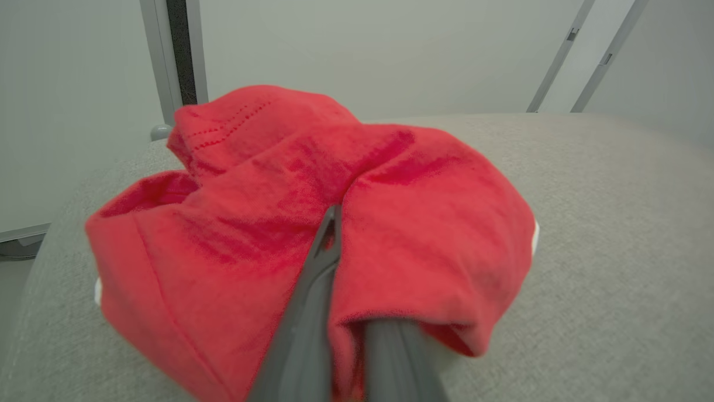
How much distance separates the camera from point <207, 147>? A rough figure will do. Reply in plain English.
Point <207, 147> appears at a camera distance of 0.11 m.
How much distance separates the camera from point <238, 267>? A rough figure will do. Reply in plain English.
Point <238, 267> appears at a camera distance of 0.09 m.
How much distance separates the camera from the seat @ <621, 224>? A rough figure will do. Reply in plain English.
The seat @ <621, 224> appears at a camera distance of 0.23 m.
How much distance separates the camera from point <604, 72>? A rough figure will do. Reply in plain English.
Point <604, 72> appears at a camera distance of 0.77 m.
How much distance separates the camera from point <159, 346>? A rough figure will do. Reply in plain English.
Point <159, 346> appears at a camera distance of 0.07 m.
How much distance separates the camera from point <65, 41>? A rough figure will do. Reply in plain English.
Point <65, 41> appears at a camera distance of 0.35 m.
